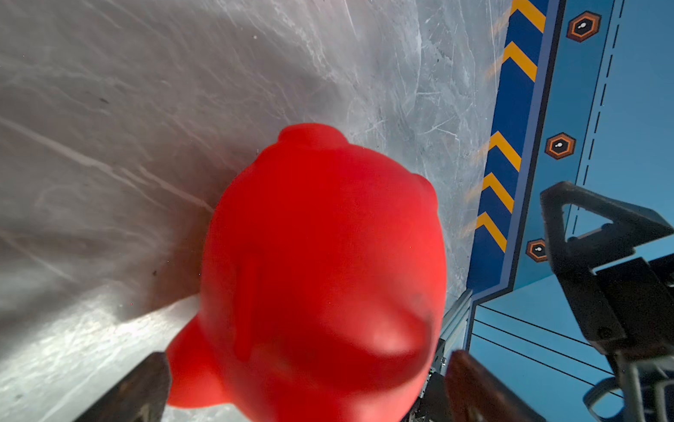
<question>How far into the scene is the point at (551, 107), counting from the camera in m? Answer in JSON.</question>
<answer>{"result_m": 0.597}</answer>
<question>Measure how far the point at (221, 82) and the point at (165, 270) are from each other. Answer in m. Answer in JSON.</question>
<answer>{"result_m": 0.085}</answer>
<question>What's the depth to the point at (88, 142) in m? Answer in JSON.</question>
<answer>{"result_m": 0.093}</answer>
<question>The point at (165, 270) — depth in m? Answer in JSON.</question>
<answer>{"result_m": 0.124}</answer>
<question>what depth is the point at (221, 82) at
Answer in m. Answer in JSON.</question>
<answer>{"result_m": 0.129}</answer>
<question>How far away from the viewer does the point at (539, 242) sit in m? Answer in JSON.</question>
<answer>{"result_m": 0.642}</answer>
<question>What's the distance to the point at (439, 120) from the camera position in m? Answer in JSON.</question>
<answer>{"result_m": 0.364}</answer>
<question>What's the camera's distance to the point at (564, 410) in m? Answer in JSON.</question>
<answer>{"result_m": 0.672}</answer>
